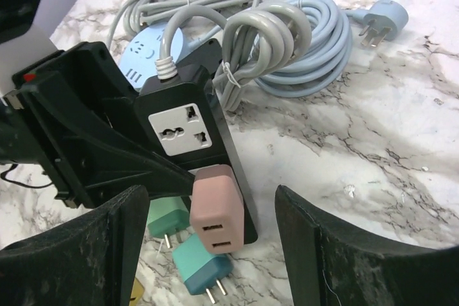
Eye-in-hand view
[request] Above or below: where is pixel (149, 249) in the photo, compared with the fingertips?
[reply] below
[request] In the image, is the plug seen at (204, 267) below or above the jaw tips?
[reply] below
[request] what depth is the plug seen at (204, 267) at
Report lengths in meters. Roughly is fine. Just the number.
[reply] 0.25
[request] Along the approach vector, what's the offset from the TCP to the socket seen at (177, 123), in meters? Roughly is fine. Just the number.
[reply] 0.05
